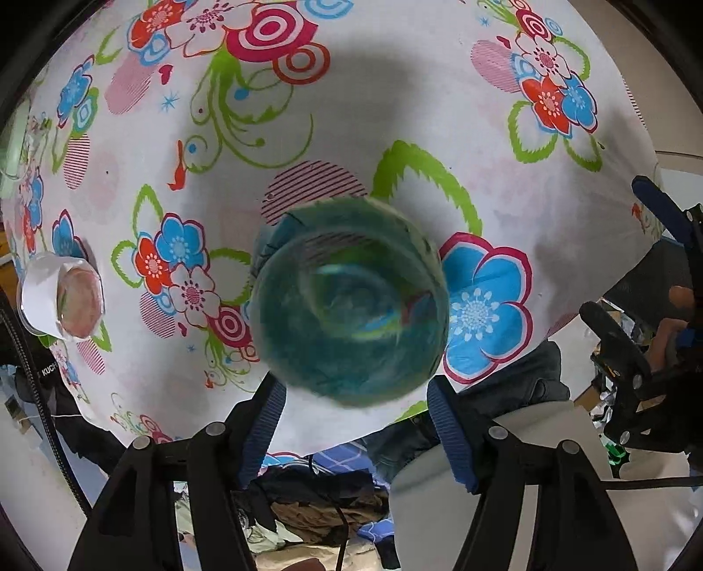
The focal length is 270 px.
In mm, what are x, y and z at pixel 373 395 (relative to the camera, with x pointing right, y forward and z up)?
(6, 82, -28)

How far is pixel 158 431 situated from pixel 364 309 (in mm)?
302

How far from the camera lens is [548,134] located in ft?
0.330

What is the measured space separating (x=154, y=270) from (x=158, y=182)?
2.33 inches

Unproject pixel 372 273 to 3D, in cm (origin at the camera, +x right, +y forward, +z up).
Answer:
(0.5, 6.7, 0.8)

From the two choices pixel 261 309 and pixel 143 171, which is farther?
pixel 143 171

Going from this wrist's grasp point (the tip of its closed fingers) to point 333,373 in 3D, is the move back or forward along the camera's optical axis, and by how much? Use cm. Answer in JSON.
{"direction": "back", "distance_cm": 5.2}

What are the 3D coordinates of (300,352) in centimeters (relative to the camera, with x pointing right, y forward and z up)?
(-1.6, 7.7, -1.3)

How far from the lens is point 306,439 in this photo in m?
0.197

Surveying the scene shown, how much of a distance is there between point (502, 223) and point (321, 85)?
12.0cm

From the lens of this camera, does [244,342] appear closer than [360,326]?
No

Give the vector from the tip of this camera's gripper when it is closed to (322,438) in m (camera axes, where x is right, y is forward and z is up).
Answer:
(-0.025, 0.065, -0.070)

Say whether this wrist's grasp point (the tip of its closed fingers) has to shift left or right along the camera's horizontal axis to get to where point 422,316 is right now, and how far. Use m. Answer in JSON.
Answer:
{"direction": "right", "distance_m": 0.019}

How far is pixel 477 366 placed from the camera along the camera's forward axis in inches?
6.36

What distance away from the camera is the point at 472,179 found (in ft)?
0.388

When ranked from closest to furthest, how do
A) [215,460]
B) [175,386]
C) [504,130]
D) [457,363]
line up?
[215,460] → [504,130] → [457,363] → [175,386]

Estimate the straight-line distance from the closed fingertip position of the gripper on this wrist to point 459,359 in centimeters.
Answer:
7.4

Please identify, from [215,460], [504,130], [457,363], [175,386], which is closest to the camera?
[215,460]

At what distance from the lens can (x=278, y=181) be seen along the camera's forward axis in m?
0.124

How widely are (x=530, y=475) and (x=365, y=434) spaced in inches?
5.95

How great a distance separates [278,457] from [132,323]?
17.2 cm

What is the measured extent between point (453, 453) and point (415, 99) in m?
0.156

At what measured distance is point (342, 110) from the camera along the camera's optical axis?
0.108 metres

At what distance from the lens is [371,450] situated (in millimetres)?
404

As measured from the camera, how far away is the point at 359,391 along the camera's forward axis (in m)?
0.081

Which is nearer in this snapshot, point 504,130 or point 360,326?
point 360,326

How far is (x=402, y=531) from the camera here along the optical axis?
26.8 centimetres
